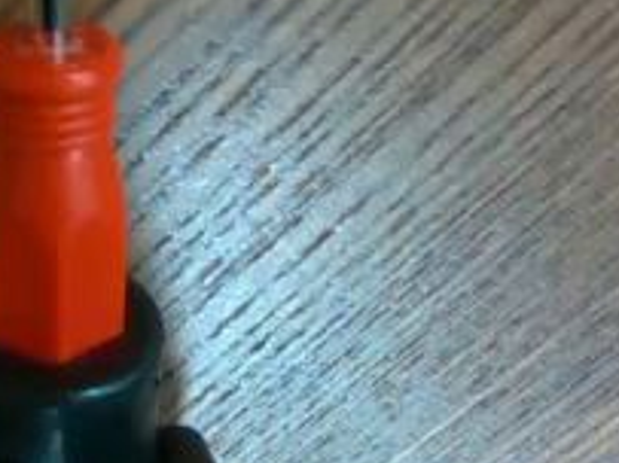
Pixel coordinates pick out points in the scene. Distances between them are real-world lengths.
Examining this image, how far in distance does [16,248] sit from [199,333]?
29 mm

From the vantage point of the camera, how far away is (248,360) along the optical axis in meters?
0.098

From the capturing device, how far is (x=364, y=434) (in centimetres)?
10.9

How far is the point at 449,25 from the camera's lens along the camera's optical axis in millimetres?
83

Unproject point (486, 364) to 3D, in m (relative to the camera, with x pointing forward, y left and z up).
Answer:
(0.108, -0.017, -0.013)

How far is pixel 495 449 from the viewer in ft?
0.383

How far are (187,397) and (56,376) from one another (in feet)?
0.094

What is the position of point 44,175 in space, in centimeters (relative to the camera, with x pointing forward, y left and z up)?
(6.5, 1.8, 0.4)

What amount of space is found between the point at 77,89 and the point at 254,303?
0.035 m

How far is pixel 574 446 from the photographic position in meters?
0.120

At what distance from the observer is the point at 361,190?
0.295 ft

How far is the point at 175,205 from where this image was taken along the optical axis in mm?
84

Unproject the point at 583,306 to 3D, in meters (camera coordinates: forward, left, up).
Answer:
(0.107, -0.026, -0.007)

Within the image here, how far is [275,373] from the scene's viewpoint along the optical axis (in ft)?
0.329

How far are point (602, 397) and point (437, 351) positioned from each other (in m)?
0.022

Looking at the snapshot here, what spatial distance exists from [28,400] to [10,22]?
2.8 centimetres

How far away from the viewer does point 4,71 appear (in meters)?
0.063
